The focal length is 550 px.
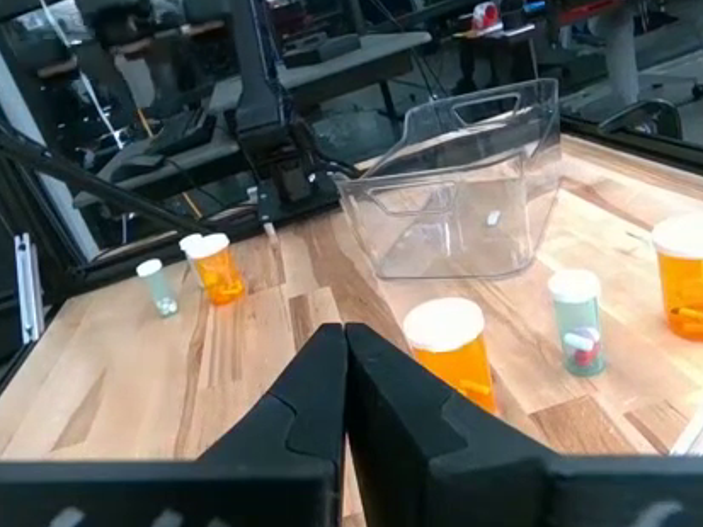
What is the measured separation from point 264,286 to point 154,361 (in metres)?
0.141

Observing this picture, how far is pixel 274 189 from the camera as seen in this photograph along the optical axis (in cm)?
80.2

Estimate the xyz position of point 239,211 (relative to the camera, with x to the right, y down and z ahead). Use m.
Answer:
(-0.164, -0.075, 0.784)

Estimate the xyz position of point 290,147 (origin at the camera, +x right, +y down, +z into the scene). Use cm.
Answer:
(-8.2, -15.4, 71.6)

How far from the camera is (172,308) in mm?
593

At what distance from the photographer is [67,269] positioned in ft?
2.384

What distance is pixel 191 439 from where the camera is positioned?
39.3 centimetres

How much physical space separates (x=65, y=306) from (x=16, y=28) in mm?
3437

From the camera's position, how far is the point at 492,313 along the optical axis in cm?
43.4

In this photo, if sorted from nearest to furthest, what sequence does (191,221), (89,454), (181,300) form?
(89,454) < (181,300) < (191,221)

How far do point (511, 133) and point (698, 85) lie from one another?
3.327 metres

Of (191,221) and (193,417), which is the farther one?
(191,221)

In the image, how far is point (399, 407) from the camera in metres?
0.071

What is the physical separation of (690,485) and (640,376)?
339 millimetres

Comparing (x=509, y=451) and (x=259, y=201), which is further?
(x=259, y=201)

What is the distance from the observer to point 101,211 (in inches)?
32.94

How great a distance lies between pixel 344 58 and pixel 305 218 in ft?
1.712

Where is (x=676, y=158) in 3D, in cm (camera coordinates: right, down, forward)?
(32.0, -10.4, 57.2)

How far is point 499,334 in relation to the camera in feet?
1.344

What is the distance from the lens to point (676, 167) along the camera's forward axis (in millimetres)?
571

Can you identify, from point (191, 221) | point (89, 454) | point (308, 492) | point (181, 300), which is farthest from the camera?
point (191, 221)

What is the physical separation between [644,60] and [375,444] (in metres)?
4.248

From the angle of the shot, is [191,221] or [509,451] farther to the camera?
[191,221]
